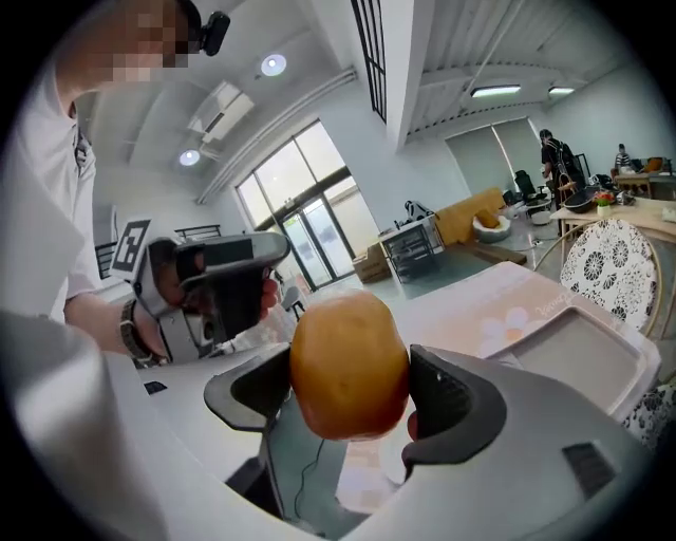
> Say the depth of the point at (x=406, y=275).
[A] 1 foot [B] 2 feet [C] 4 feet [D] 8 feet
D
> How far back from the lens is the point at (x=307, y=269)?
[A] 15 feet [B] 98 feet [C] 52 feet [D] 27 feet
A
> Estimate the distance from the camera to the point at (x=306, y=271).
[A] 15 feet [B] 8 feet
A
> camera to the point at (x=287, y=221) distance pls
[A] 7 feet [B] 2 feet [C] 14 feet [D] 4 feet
C
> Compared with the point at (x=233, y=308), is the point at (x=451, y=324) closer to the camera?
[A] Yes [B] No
B
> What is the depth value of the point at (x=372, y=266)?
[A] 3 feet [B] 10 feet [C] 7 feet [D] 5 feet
B
